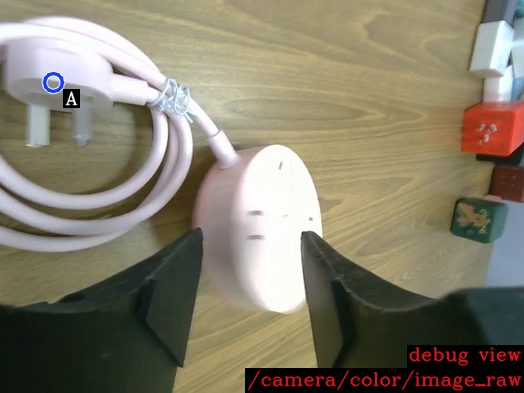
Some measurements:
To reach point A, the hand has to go left.
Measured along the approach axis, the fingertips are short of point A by 2.7 centimeters.
